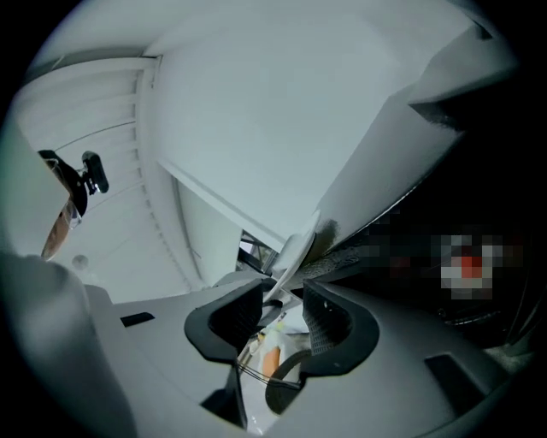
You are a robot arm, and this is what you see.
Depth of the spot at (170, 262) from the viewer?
2.26 metres
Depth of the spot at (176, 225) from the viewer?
1.74 metres
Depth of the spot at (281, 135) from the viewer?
0.44 metres
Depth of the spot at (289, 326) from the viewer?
1.43 metres
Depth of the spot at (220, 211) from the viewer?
0.80 metres
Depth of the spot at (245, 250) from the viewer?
1.63 metres
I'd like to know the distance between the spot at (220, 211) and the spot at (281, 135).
0.60 metres
